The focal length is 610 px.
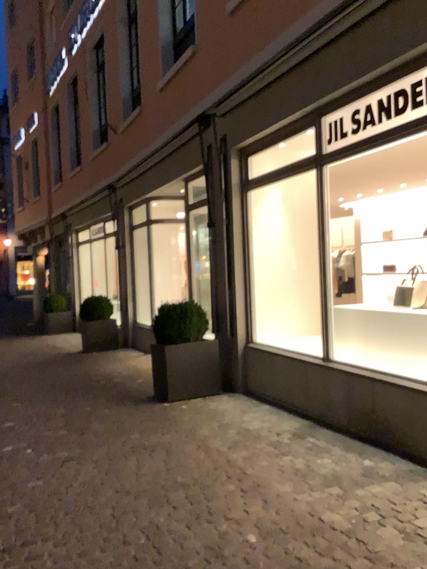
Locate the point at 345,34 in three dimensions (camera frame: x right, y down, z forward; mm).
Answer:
(948, -1800, 4329)

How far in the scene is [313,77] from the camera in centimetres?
481

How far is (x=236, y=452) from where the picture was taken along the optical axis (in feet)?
14.2

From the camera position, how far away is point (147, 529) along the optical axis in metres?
3.13

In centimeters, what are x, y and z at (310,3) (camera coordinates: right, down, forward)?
(76, -220, 470)

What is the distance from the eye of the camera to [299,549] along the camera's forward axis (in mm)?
2771

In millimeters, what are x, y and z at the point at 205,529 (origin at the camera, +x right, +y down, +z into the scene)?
(-42, 1228, 3067)

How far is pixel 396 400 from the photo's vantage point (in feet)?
13.6

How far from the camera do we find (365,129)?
4.47m

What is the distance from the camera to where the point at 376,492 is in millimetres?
3369

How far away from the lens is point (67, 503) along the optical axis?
3.62 m

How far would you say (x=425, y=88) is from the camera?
12.3 ft
